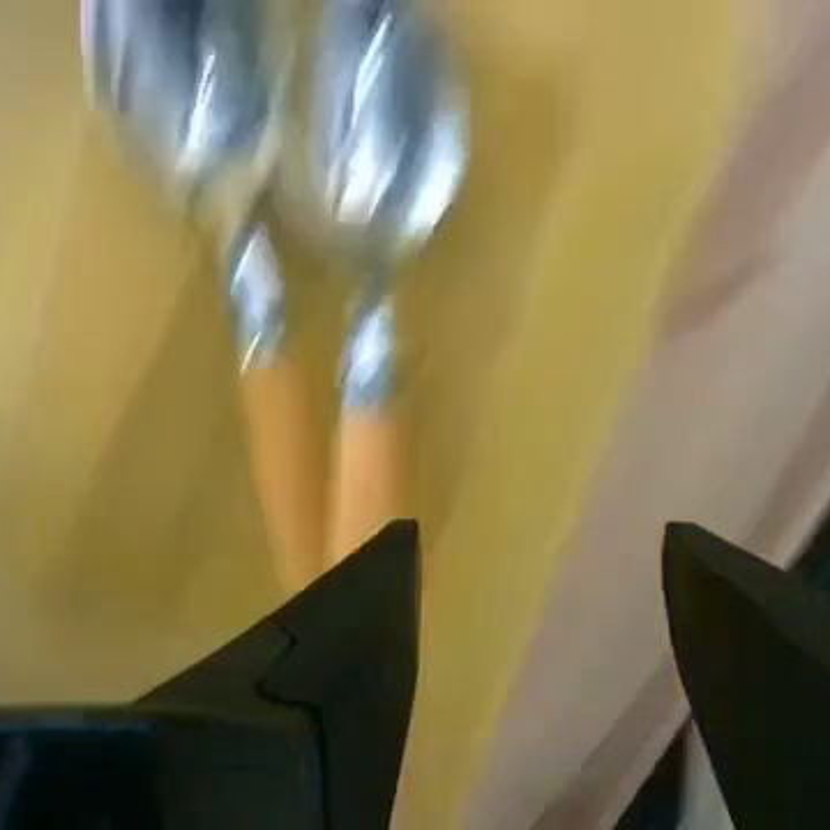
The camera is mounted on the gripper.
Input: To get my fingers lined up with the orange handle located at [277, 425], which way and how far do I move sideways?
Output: 5.7 centimetres left
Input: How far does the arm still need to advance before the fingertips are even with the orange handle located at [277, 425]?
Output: 6.9 centimetres
